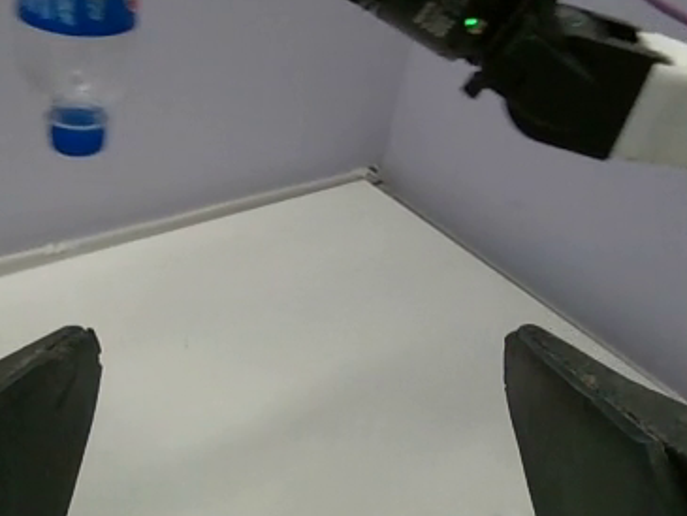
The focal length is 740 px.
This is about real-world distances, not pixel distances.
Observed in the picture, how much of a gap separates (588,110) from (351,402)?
1.516ft

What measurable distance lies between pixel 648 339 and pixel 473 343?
0.242m

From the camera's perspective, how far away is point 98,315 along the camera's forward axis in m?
0.774

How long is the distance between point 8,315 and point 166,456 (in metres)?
0.238

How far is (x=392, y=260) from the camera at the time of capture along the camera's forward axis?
3.211 feet

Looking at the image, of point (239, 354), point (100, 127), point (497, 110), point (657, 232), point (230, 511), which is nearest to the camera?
point (100, 127)

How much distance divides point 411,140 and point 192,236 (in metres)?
0.403

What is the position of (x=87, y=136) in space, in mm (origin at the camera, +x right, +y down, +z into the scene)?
(-134, -64, 382)

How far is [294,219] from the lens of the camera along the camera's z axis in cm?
101.0

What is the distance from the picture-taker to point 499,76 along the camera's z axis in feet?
1.160

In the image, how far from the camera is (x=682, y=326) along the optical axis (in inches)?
35.57

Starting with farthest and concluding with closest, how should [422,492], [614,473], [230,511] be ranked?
[422,492], [230,511], [614,473]

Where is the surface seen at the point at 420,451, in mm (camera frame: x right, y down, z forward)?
(75, 188, 720)

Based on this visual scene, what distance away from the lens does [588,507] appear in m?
0.102

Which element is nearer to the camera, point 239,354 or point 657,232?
point 239,354

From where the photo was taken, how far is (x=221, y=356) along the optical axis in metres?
0.764

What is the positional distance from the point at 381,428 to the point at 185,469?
198 millimetres

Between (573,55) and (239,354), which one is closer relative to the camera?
(573,55)

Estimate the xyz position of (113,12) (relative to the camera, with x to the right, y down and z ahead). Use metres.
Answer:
(-0.106, -0.113, 0.334)

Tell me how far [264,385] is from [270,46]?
1.423 feet

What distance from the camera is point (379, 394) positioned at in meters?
0.771

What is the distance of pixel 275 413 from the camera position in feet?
2.354

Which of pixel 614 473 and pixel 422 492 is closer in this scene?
pixel 614 473
